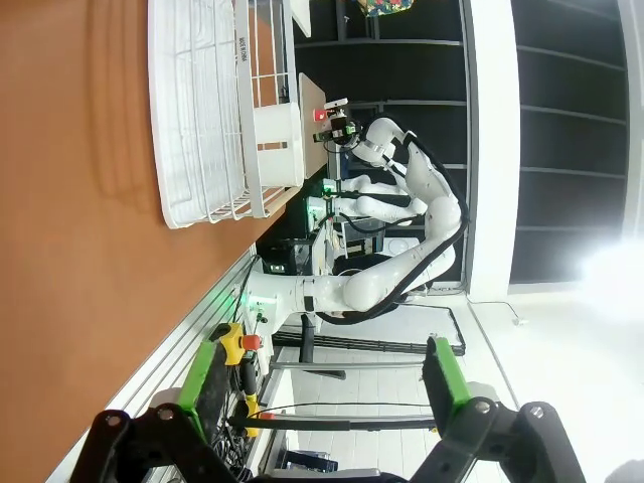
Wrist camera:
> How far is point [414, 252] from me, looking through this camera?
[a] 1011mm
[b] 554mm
[a]
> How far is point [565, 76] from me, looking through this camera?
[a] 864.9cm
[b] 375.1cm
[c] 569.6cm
[b]
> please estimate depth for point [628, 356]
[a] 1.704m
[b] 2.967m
[b]
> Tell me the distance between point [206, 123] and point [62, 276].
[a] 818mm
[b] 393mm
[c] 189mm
[b]
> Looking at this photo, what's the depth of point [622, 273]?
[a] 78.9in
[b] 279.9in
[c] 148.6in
[c]
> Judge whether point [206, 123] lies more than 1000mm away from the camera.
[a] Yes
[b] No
[b]
